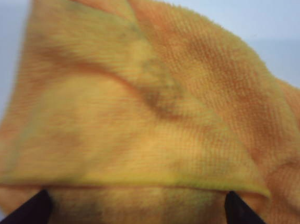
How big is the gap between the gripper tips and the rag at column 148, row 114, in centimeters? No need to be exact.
4 centimeters

